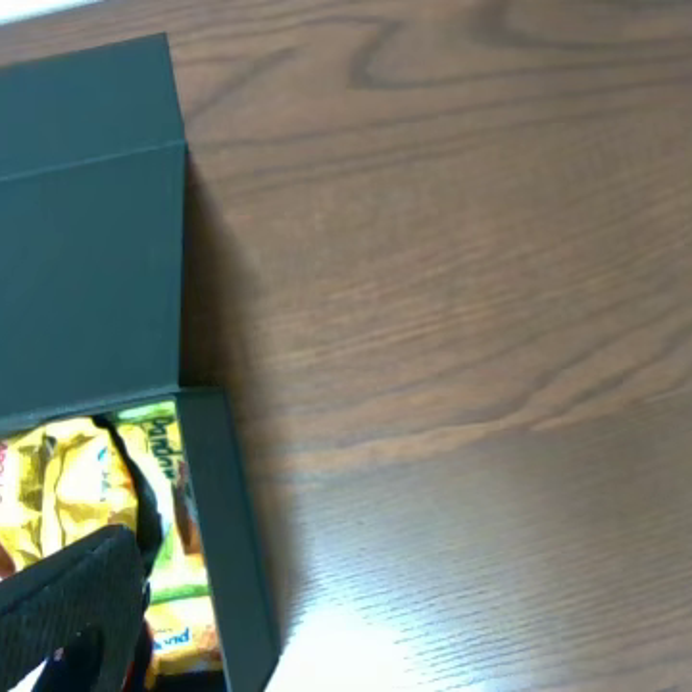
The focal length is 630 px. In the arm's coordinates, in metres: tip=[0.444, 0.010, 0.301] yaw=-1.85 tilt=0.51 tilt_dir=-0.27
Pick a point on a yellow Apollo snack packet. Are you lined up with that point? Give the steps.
Yellow Apollo snack packet: at (4, 462)
Where the gripper would land: (435, 436)
Offset right in the image ≈ -0.259 m
Offset up in the image ≈ -0.016 m
Image right, in the arm's axes = (cos(yaw), sin(yaw)) = (cos(-1.85), sin(-1.85)) = (-0.276, -0.961)
Image up, in the arm's axes = (-sin(yaw), cos(yaw)) = (0.961, -0.276)
Move = offset right × image right + offset up × image up = -0.259 × (-0.276, -0.961) + (-0.016) × (0.961, -0.276) = (0.056, 0.253) m
New position = tip + move = (0.444, 0.010) + (0.056, 0.253) = (0.500, 0.263) m
Length of the move = √(0.056² + 0.253²) = 0.259 m
Lined up (within 0.02 m)? 0.259 ≥ 0.02, so no
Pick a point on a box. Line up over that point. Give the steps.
Box: at (18, 323)
Where the gripper would land: (435, 436)
Offset right in the image ≈ -0.239 m
Offset up in the image ≈ 0.065 m
Image right, in the arm's axes = (cos(yaw), sin(yaw)) = (cos(-1.85), sin(-1.85)) = (-0.276, -0.961)
Image up, in the arm's axes = (-sin(yaw), cos(yaw)) = (0.961, -0.276)
Move = offset right × image right + offset up × image up = -0.239 × (-0.276, -0.961) + 0.065 × (0.961, -0.276) = (0.128, 0.212) m
New position = tip + move = (0.444, 0.010) + (0.128, 0.212) = (0.572, 0.222) m
Length of the move = √(0.128² + 0.212²) = 0.248 m
Lined up to begin with (within 0.02 m)? 0.248 ≥ 0.02, so no
